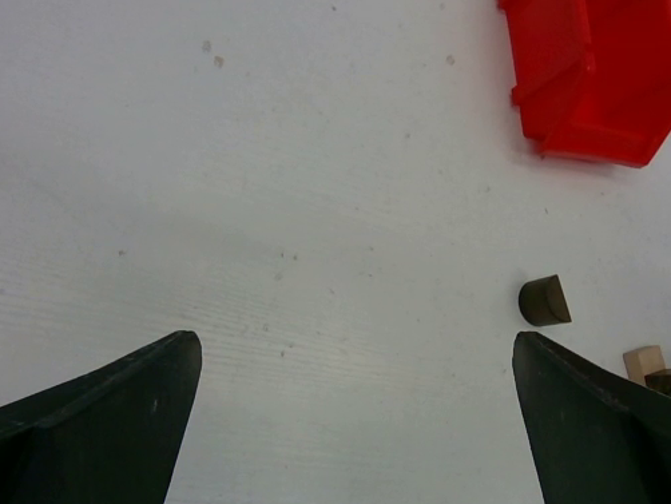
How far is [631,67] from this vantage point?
445mm

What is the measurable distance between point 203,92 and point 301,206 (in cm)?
8.8

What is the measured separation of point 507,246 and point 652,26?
0.235 meters

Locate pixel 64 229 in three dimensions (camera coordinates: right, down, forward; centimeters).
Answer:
(-13.6, -1.1, 27.5)

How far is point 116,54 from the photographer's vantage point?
30.8cm

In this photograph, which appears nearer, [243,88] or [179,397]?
[179,397]

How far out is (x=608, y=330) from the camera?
0.411m

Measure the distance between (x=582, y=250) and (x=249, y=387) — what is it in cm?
29.5

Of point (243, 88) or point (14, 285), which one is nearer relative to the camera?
point (14, 285)

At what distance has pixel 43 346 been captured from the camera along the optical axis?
25.9 centimetres

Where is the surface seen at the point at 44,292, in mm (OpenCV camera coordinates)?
(-141, 20, 265)

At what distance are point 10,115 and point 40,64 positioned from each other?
3.3 centimetres

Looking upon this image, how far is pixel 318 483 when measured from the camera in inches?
11.47

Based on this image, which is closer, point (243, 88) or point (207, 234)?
point (207, 234)

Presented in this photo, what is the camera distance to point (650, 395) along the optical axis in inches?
3.49

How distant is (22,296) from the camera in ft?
0.856

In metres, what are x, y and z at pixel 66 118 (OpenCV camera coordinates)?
(-0.141, -0.070, 0.289)

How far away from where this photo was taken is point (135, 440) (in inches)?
4.42

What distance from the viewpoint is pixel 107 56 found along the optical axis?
1.001 ft

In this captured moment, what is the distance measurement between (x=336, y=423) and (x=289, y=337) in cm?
5.8

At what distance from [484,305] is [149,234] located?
0.226 metres

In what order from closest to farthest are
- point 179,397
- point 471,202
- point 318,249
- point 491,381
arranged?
point 179,397, point 318,249, point 491,381, point 471,202

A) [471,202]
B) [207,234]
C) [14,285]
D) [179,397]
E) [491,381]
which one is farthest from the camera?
[471,202]
